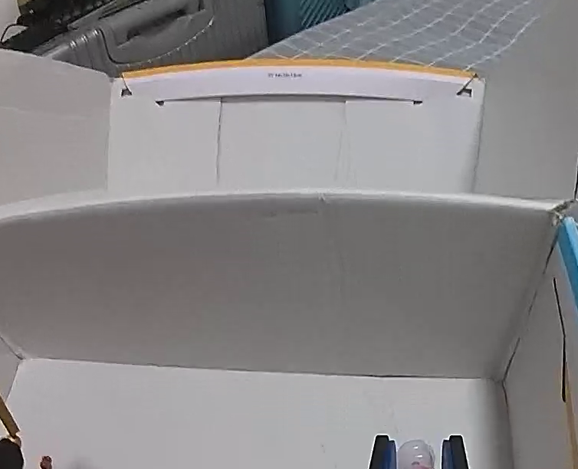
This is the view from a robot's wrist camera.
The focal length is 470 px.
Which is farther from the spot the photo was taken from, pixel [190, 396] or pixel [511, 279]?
Pixel [190, 396]
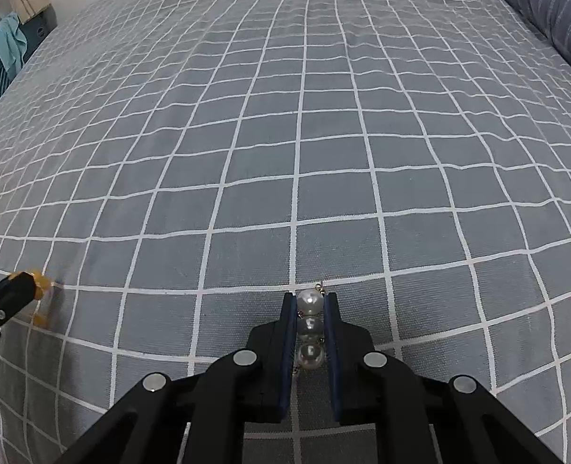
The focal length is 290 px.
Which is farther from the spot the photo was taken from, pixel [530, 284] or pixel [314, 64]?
Pixel [314, 64]
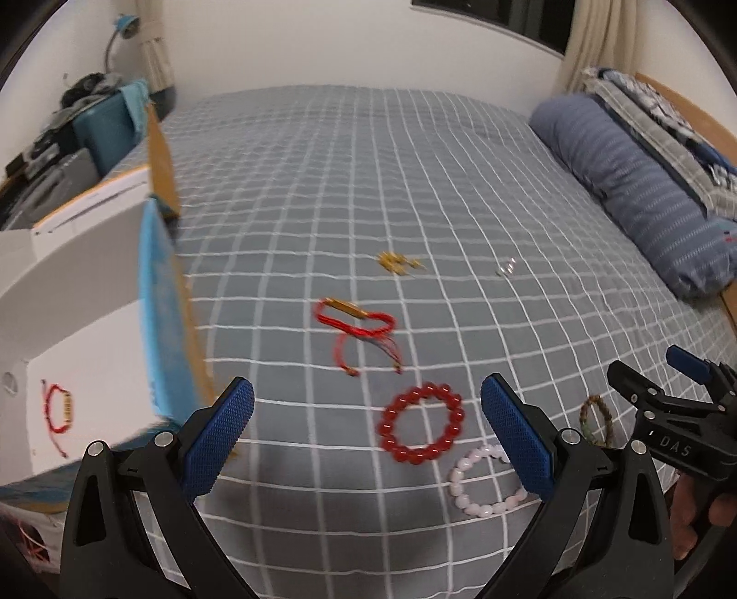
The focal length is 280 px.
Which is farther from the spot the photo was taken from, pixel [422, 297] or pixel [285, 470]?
Pixel [422, 297]
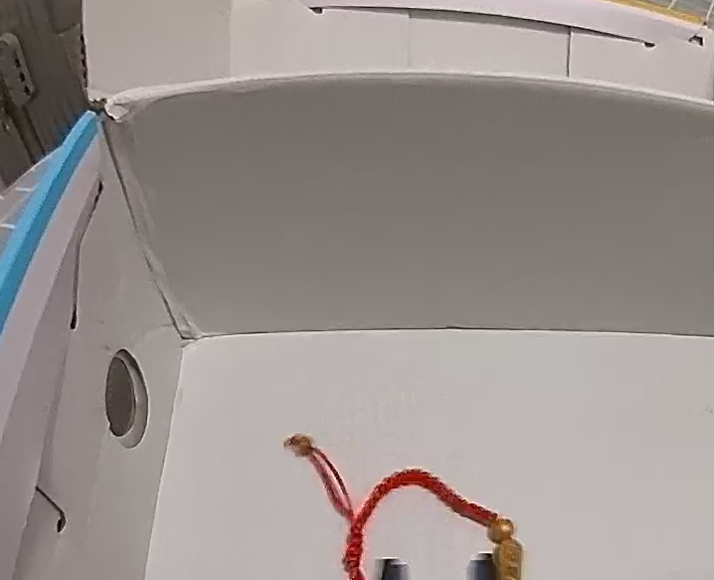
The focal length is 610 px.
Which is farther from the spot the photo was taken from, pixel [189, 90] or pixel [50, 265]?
Pixel [189, 90]
